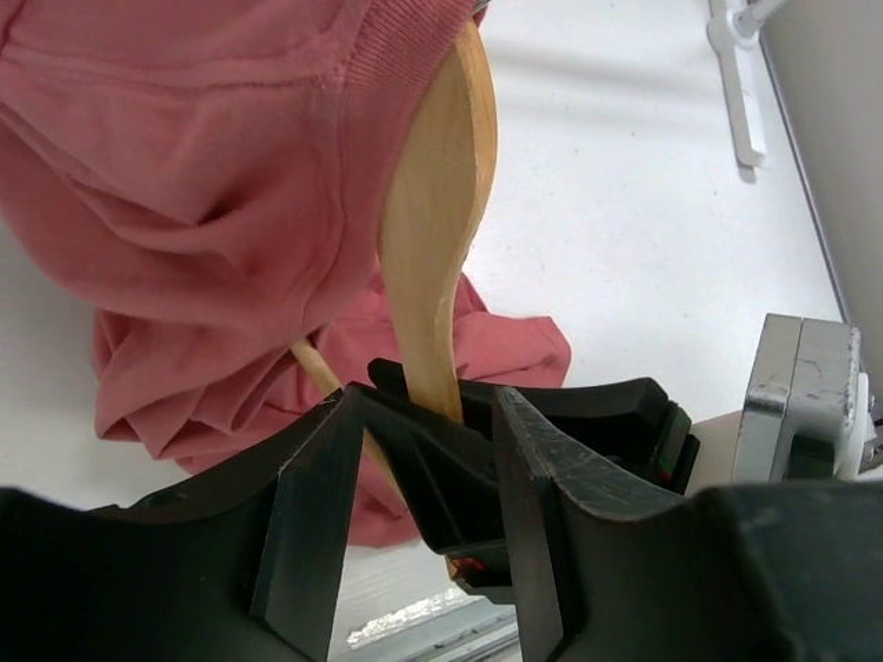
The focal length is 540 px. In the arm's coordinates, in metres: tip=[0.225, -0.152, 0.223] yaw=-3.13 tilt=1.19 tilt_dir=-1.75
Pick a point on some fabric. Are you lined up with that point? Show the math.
Fabric: pixel (200, 151)
Where the gripper would land, going straight down: (288, 444)
Error right in the image: about -0.064 m
Error up in the image: about 0.074 m
Image right, in the arm's axes = (cos(yaw), sin(yaw)) = (cos(-3.13), sin(-3.13)) = (-1.000, -0.012)
Image up, in the arm's axes = (-sin(yaw), cos(yaw)) = (0.012, -1.000)
Move = error right * image right + error up * image up = -0.064 * (-1.000, -0.012) + 0.074 * (0.012, -1.000) = (0.065, -0.073) m
Target = tip + move = (0.225, -0.152) + (0.065, -0.073) = (0.290, -0.225) m
Distance to move = sqrt(0.065^2 + (-0.073)^2) = 0.098 m
Lined up (within 0.02 m)? 0.098 >= 0.02, so no
